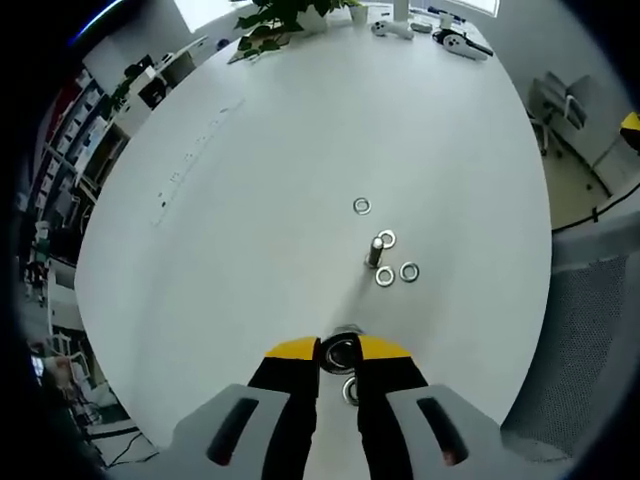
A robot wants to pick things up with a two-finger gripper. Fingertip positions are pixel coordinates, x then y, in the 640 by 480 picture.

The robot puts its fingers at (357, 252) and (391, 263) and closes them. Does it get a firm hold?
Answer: Yes

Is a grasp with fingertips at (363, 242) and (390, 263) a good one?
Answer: Yes

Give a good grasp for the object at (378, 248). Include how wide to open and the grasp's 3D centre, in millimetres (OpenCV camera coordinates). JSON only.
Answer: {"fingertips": [[349, 273], [400, 236]], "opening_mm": 54, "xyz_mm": [34, 9, 176]}

